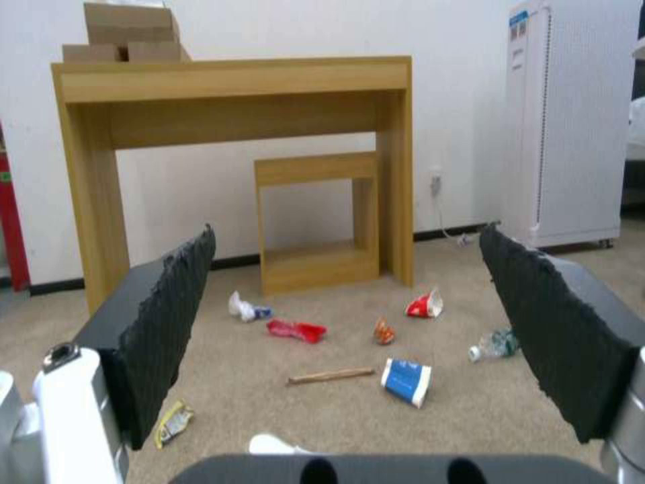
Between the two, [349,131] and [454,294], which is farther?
[349,131]

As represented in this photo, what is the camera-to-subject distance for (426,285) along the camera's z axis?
1527mm

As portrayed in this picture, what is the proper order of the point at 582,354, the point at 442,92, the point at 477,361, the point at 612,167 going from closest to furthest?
the point at 582,354 < the point at 477,361 < the point at 612,167 < the point at 442,92

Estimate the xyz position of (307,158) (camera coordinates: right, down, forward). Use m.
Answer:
(-0.080, -0.289, 1.507)

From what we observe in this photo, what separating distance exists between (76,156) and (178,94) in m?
0.401

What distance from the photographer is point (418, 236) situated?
219.7 centimetres

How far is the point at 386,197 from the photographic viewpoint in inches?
65.94

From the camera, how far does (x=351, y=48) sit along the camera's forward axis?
6.425 ft

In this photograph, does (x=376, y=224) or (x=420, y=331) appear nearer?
(x=420, y=331)

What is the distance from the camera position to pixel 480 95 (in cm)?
217.5

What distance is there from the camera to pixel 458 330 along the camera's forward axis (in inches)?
45.45

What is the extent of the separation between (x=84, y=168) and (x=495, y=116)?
2365 mm

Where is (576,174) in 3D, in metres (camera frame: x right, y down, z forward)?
(1.336, -0.268, 1.702)

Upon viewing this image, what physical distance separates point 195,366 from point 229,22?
1.442 metres

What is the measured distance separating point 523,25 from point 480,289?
1109 millimetres

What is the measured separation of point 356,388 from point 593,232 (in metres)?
1.679

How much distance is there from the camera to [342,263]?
162.2 cm

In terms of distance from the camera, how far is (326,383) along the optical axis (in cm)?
93.6

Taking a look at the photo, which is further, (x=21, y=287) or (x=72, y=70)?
(x=21, y=287)

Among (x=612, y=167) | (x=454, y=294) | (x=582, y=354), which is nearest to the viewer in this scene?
(x=582, y=354)

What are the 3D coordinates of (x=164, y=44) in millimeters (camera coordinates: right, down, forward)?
(-602, -559, 1208)

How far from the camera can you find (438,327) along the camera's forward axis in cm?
118.2

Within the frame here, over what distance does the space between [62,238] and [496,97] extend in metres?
2.742
